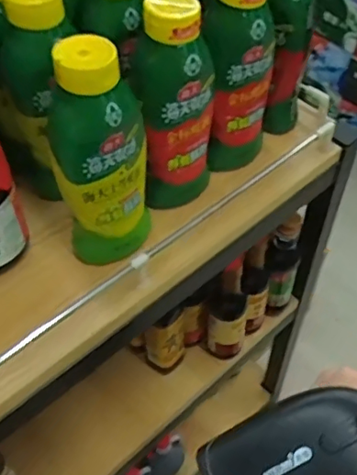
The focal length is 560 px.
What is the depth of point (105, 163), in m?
0.530
